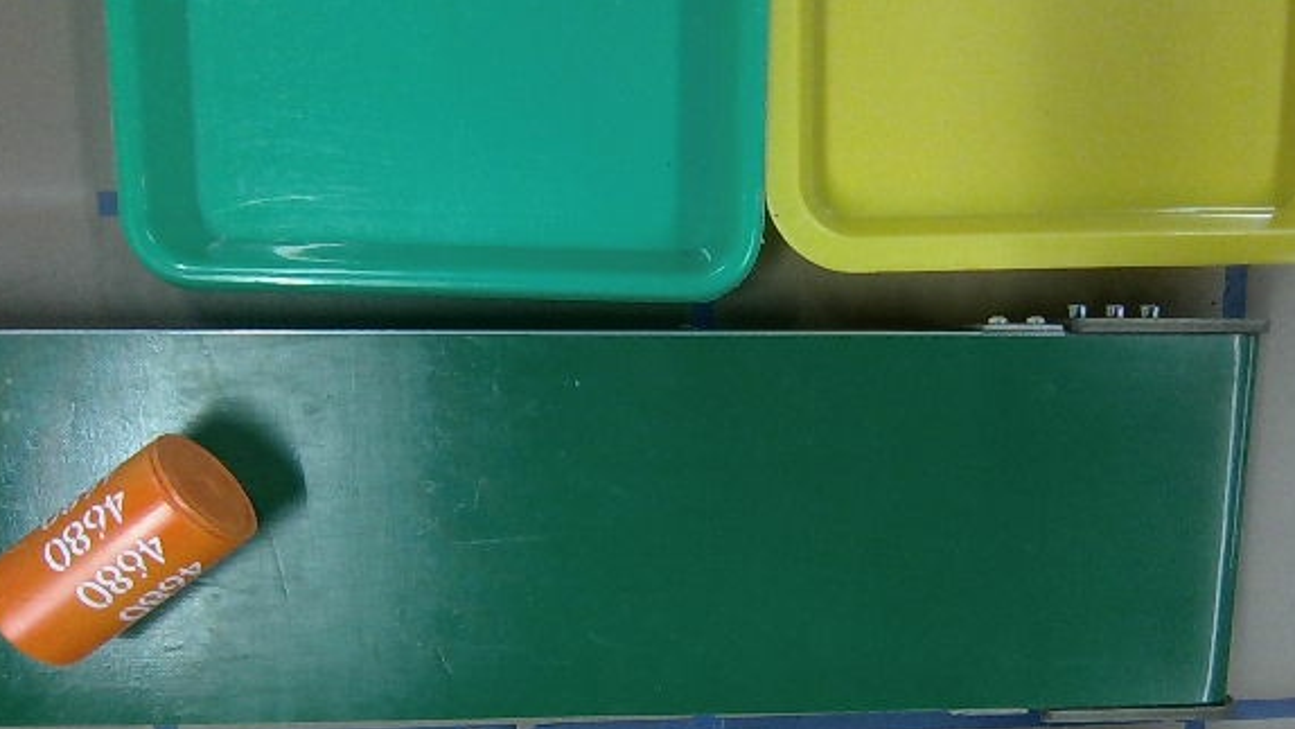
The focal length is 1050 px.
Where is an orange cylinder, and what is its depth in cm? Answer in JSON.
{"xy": [143, 533], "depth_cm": 36.1}
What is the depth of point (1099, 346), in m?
0.397
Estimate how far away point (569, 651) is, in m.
0.405
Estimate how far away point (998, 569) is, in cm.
41.1
